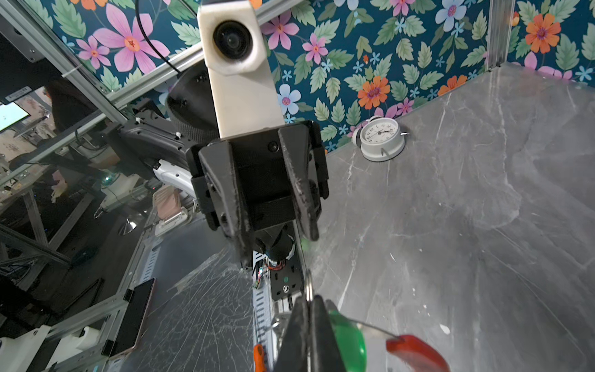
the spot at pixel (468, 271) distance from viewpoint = 37.0 cm
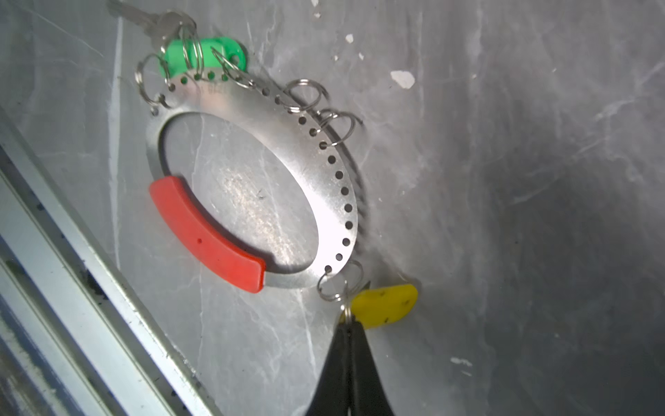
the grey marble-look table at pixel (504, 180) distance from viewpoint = 12.5 cm
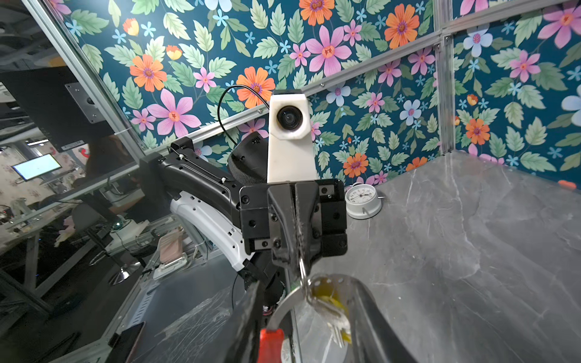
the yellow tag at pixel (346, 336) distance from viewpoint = 6.5 cm
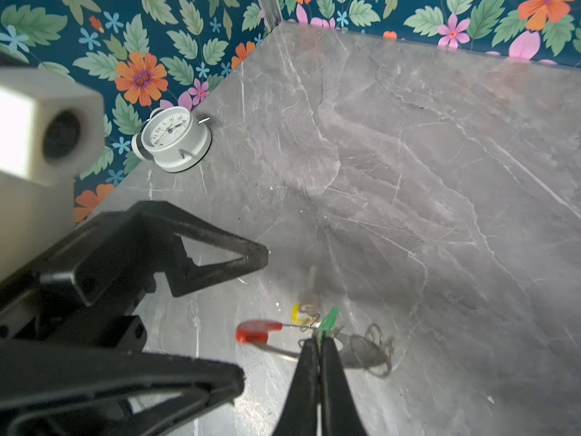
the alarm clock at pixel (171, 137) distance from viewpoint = 47.1 cm
